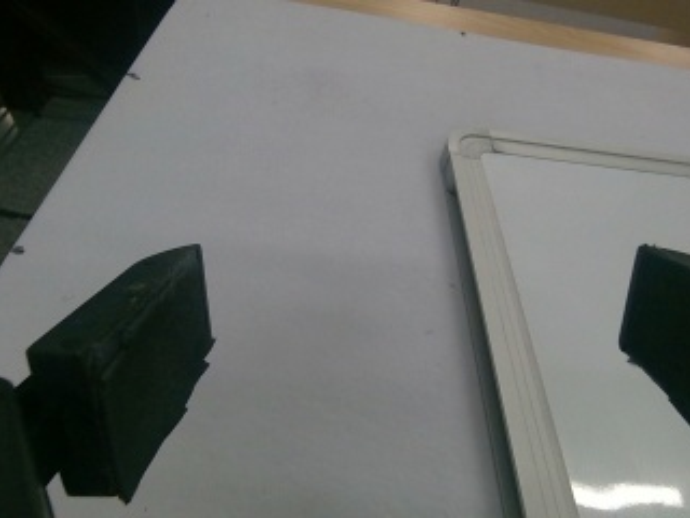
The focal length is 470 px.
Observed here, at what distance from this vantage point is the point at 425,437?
0.147 meters

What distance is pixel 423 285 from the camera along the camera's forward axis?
0.186 metres

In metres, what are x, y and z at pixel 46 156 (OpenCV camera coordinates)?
(-0.686, -0.236, 1.104)

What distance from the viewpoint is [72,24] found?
111.0cm

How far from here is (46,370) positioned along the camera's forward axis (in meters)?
0.062

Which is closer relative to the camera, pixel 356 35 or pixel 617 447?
pixel 617 447

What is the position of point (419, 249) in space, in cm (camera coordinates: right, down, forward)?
(3.2, -0.4, 19.9)

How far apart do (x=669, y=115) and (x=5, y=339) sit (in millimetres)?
390

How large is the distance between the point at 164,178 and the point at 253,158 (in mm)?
40

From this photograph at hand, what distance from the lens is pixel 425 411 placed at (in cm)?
15.3

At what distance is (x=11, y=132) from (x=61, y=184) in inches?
46.56

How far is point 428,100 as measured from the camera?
10.96 inches

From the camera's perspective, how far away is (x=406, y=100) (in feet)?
0.902

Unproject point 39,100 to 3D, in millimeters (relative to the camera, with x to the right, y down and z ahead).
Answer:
(-745, -388, 1173)

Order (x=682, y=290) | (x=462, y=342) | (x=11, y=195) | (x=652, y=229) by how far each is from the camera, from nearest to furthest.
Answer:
(x=682, y=290)
(x=462, y=342)
(x=652, y=229)
(x=11, y=195)

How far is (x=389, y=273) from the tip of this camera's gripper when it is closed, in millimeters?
75

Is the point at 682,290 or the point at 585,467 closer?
the point at 682,290

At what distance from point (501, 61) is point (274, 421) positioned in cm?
29.6

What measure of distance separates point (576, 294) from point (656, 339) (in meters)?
0.113

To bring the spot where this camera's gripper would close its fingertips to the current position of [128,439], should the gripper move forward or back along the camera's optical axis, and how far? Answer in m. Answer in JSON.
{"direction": "back", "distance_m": 0.044}

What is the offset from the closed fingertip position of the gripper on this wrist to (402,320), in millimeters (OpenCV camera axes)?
(7, 15, 61)

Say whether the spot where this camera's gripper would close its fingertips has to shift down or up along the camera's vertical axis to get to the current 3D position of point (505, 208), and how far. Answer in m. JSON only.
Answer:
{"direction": "up", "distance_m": 0.031}

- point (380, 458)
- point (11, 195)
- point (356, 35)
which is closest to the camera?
point (380, 458)

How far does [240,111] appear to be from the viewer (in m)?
0.243

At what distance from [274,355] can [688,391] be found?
116 mm

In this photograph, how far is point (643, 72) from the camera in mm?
353

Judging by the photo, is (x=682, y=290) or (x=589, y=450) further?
(x=589, y=450)
